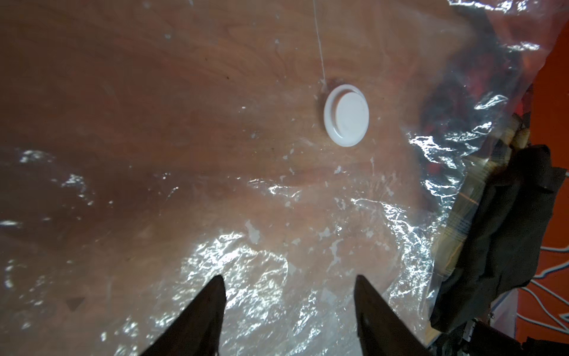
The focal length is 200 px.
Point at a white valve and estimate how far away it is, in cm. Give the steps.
Position in the image: (346, 116)
Edge pixels: (346, 84), (346, 146)
Size in the image = 146 - 84 = 62 px
Real size: about 6.0 cm
Depth = focal length * real size / size in the image = 200 * 6.0 / 62 = 19.4 cm
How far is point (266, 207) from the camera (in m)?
0.169
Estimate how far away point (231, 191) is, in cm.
15.4
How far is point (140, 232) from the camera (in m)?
0.128
